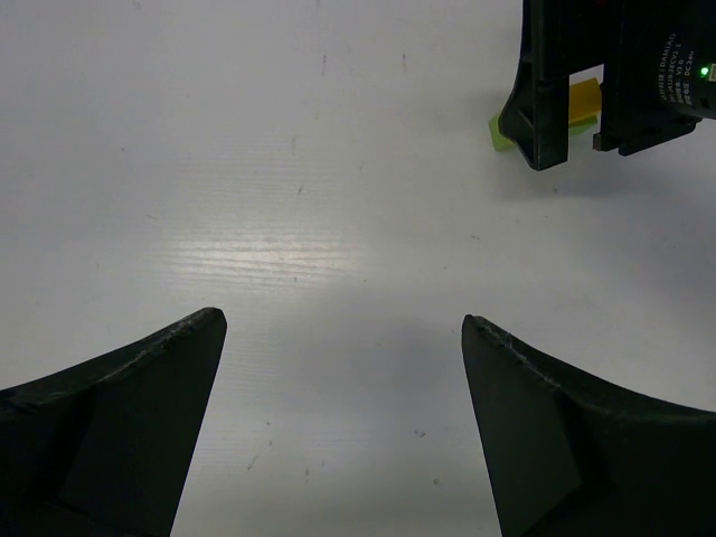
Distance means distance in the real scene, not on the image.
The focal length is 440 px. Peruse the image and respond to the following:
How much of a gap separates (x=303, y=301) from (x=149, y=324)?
0.393 feet

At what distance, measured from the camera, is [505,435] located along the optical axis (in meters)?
0.10

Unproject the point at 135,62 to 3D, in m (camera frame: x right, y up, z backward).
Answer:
(-0.175, 0.166, -0.343)

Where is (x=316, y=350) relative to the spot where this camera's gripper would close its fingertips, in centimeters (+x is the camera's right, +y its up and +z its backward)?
(-2.7, -4.4, -19.3)

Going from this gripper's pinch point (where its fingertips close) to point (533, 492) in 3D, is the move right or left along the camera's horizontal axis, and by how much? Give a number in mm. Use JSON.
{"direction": "right", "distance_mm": 42}

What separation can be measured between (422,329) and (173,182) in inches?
8.89

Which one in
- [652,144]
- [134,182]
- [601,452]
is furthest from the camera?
[134,182]

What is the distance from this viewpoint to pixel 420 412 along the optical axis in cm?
34.5

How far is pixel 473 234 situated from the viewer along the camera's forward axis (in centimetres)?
35.3

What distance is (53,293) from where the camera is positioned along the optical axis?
0.33 meters

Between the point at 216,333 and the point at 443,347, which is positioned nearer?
the point at 216,333

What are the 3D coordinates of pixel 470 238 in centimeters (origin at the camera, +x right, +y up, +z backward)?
(9.0, 2.7, -35.3)

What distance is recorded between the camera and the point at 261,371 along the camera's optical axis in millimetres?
340

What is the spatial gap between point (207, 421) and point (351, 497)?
12.6cm

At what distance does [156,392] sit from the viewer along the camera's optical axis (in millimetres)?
103

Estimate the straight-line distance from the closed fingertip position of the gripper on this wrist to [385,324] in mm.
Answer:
201

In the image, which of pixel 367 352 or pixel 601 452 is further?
pixel 367 352

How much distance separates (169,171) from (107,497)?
0.988 ft

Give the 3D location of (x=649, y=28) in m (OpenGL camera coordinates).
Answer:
(0.138, 0.116, -0.207)

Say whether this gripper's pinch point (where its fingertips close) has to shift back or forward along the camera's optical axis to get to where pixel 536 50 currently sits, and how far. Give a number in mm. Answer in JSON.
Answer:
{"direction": "forward", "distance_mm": 74}

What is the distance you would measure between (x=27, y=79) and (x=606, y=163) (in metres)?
0.47

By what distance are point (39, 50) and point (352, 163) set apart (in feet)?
0.85

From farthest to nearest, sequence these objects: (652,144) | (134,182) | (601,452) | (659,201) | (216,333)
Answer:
(659,201), (134,182), (652,144), (216,333), (601,452)

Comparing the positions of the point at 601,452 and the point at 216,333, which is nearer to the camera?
the point at 601,452

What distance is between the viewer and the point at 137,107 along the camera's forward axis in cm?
34.1

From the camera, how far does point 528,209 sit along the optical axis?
356mm

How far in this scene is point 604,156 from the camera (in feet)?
1.19
